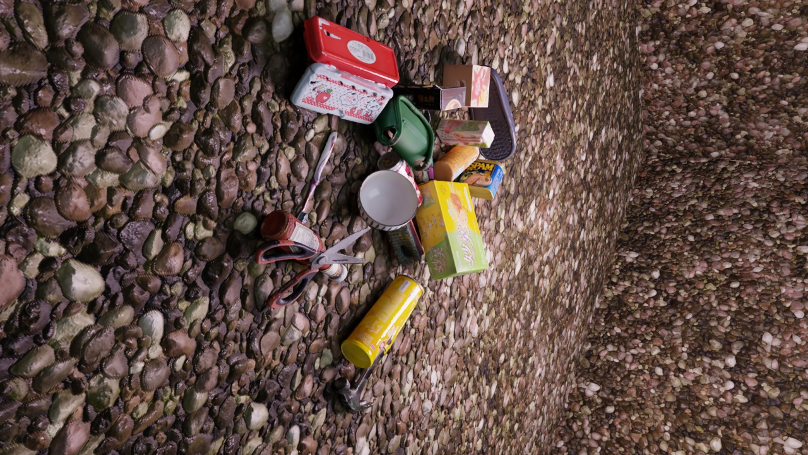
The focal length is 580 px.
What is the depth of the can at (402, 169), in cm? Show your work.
Edge pixels: (379, 158), (422, 199)
Physical size across the view ≈ 12.1 cm
Size in pixels = sqrt((422 - 379)^2 + (199 - 158)^2) = 59 px
Distance from the camera = focal length * physical size / size in pixels = 580 * 12.1 / 59 = 118.9 cm
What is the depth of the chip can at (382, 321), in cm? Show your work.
Edge pixels: (416, 281), (351, 363)
Physical size across the view ≈ 21.4 cm
Size in pixels = sqrt((416 - 351)^2 + (363 - 281)^2) = 105 px
Distance from the camera = focal length * physical size / size in pixels = 580 * 21.4 / 105 = 118.2 cm
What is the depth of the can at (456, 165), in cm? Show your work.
Edge pixels: (435, 179), (472, 146)
Physical size across the view ≈ 11.8 cm
Size in pixels = sqrt((472 - 435)^2 + (179 - 146)^2) = 50 px
Distance from the camera = focal length * physical size / size in pixels = 580 * 11.8 / 50 = 136.9 cm
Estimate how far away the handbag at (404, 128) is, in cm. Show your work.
Edge pixels: (376, 119), (432, 163)
Physical size across the view ≈ 13.8 cm
Size in pixels = sqrt((432 - 376)^2 + (163 - 119)^2) = 71 px
Distance from the camera = focal length * physical size / size in pixels = 580 * 13.8 / 71 = 112.7 cm
